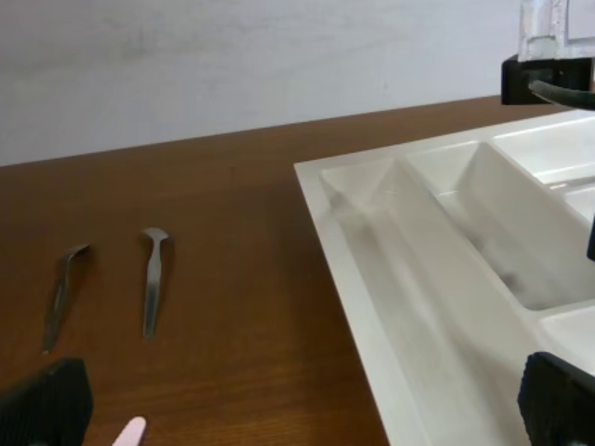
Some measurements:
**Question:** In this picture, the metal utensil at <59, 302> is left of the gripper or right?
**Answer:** left

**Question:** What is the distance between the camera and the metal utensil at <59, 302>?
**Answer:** 37.0 centimeters

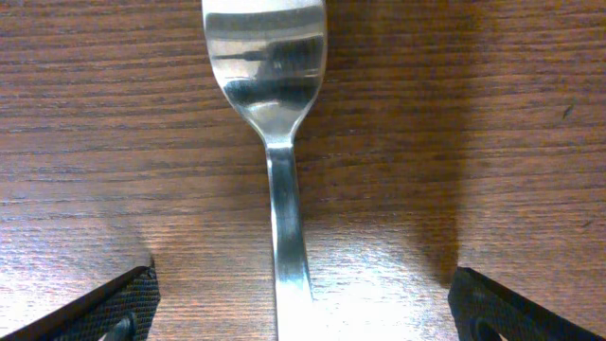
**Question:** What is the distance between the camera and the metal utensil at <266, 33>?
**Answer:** 6.8 centimeters

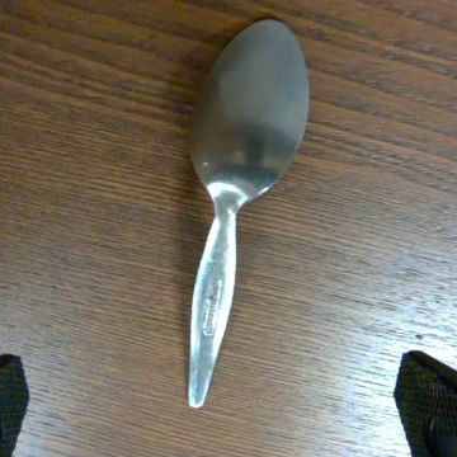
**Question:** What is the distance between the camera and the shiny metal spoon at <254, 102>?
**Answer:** 9.9 centimeters

